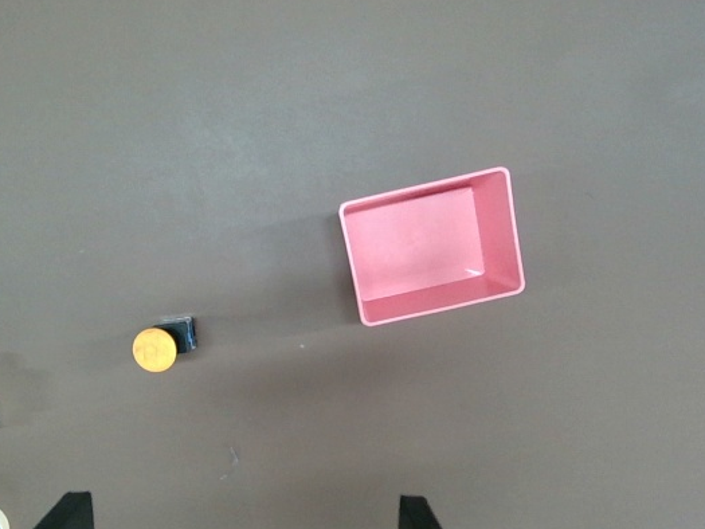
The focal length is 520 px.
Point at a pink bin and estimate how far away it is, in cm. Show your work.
Position in the image: (433, 247)
Endpoints: (350, 265), (514, 229)
Apparent span = √((514 - 350)² + (265 - 229)²) = 168 px
Physical span ≈ 15.1 cm
Distance from the camera = focal length × physical span / apparent span = 520 × 15.1 / 168 = 46.7 cm
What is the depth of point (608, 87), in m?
0.479
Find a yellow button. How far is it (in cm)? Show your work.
Position in the image: (155, 351)
Endpoints: (133, 349), (176, 349)
Apparent span = 176 - 133 = 43 px
Physical span ≈ 3.7 cm
Distance from the camera = focal length × physical span / apparent span = 520 × 3.7 / 43 = 44.7 cm
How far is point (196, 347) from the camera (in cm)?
52.9
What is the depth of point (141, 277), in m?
0.516
